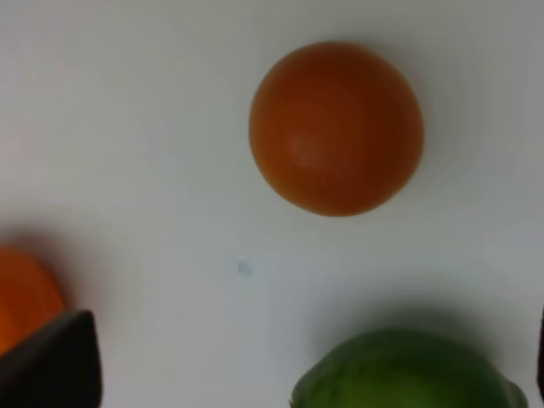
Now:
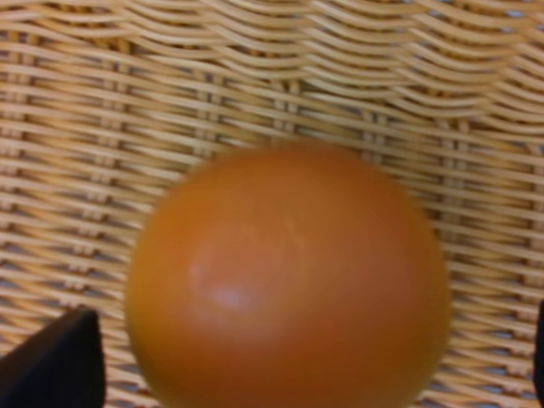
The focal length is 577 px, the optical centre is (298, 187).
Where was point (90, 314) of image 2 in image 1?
on the gripper
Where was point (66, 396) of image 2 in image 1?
on the gripper
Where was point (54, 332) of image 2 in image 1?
on the gripper
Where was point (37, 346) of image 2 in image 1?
on the gripper
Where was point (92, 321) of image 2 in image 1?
on the gripper
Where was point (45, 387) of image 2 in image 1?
on the gripper
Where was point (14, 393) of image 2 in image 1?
on the gripper
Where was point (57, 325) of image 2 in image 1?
on the gripper
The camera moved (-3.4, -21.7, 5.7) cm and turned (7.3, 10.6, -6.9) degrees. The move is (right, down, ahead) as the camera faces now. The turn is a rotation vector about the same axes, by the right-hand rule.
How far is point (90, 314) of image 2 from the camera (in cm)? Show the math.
Same point in image 1: it moves with the camera, so can't triangulate
Depth by eye ≈ 11.4 cm
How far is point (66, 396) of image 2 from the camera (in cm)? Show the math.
Same point in image 1: it moves with the camera, so can't triangulate
Depth by eye ≈ 10.3 cm
